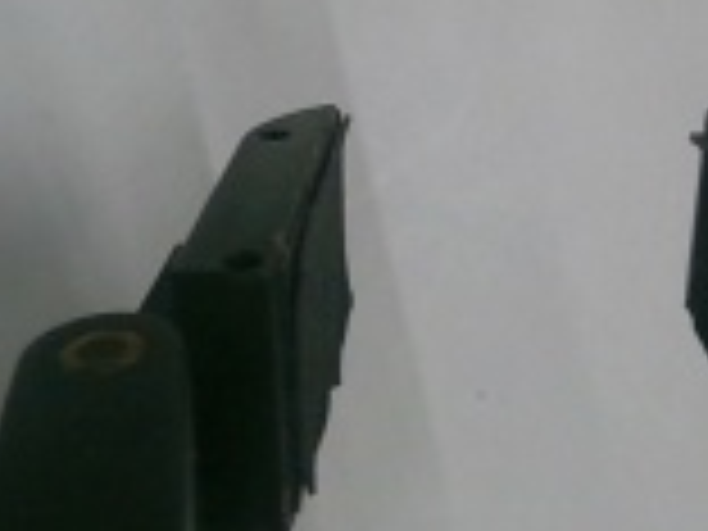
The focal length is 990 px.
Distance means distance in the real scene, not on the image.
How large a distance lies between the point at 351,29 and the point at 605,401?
4.21 inches

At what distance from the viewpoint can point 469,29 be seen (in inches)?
7.28

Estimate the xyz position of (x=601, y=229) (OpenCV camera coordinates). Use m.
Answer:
(0.057, -0.008, 0.224)

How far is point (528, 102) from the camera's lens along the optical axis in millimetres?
201

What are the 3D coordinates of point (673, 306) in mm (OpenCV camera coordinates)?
(84, 11, 255)

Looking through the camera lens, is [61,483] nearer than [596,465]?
Yes

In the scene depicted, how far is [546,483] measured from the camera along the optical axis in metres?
0.194

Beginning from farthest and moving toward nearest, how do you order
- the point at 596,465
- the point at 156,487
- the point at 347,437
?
the point at 596,465 > the point at 347,437 > the point at 156,487

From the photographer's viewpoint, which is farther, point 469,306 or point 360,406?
point 469,306

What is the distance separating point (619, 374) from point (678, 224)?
5.9cm

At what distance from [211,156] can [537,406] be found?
0.307 ft

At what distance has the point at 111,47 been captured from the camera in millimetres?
119

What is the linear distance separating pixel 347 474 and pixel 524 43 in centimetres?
10.1

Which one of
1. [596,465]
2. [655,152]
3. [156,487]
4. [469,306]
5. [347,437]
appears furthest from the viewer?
[655,152]

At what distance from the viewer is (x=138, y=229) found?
0.397ft

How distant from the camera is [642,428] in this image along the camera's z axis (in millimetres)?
232

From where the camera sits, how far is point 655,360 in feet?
0.795

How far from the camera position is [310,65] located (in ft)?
0.485

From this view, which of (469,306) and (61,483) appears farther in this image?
(469,306)

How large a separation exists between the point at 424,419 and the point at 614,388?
0.075 metres

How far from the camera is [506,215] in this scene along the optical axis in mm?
189

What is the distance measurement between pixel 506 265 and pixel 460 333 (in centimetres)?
2.1

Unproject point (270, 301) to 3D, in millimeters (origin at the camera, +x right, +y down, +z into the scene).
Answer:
(-6, 3, 74)
